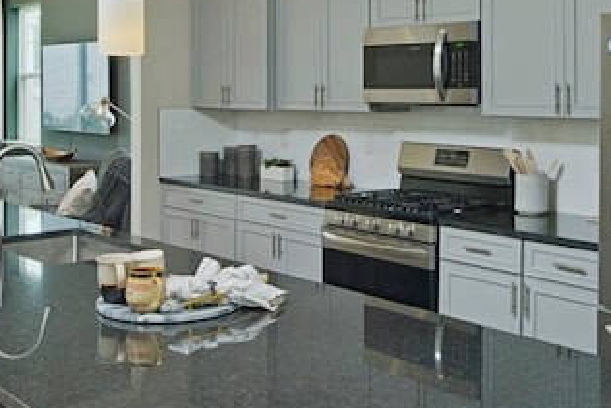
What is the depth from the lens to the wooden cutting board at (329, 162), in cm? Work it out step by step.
Edge pixels: (330, 134), (330, 190)
True size parallel to the image plane ≈ 33.2 cm
Apparent size = 190 − 134 = 56 px
Focal length ≈ 920 px
Distance from the camera = focal length × true size ÷ apparent size = 920 × 33.2 ÷ 56 = 545.4 cm
